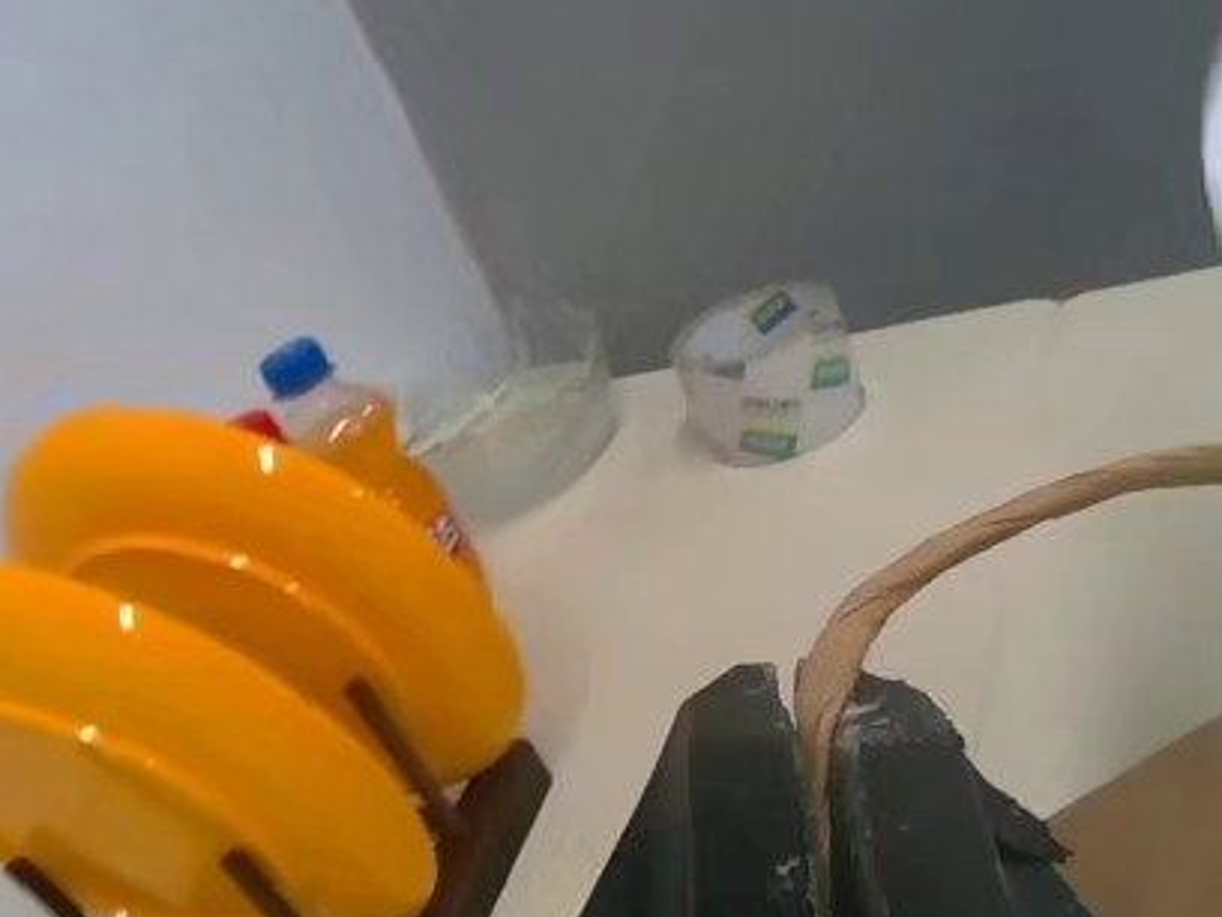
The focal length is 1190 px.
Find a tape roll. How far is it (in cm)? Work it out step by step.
Pixel: (762, 370)
Opposite edges: (684, 398), (852, 353)
Apparent size = √((852 - 684)² + (398 - 353)²) = 174 px
Physical size ≈ 8.7 cm
Depth = focal length · physical size / apparent size = 1190 · 8.7 / 174 = 59.5 cm
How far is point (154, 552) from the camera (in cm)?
35.5
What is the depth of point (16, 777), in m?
0.329
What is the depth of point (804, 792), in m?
0.072
